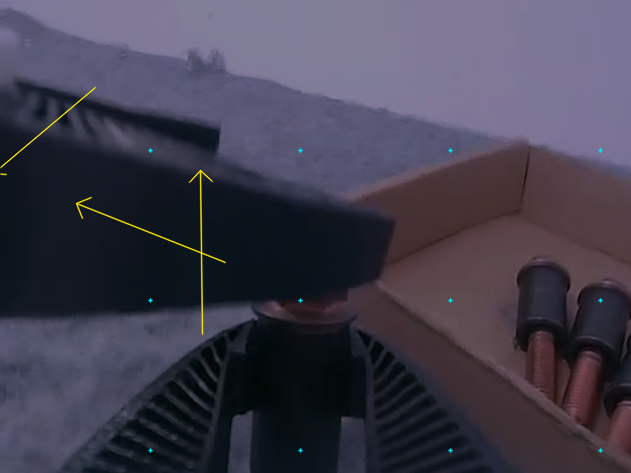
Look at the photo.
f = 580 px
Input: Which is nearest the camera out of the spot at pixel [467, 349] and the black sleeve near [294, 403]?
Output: The black sleeve near [294, 403].
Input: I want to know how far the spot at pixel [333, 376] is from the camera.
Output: Around 0.112 m.
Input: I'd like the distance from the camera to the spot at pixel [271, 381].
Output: Around 0.112 m.
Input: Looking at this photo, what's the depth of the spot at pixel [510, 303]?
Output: Around 0.240 m.
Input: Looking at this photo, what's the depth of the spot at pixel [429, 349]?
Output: Around 0.170 m.
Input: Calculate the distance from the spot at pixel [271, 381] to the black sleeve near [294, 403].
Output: Around 0.006 m.
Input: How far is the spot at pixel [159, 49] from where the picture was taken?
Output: Around 0.550 m.
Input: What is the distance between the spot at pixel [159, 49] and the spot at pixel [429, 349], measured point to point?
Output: Around 0.470 m.
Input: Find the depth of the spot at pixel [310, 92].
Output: Around 0.487 m.
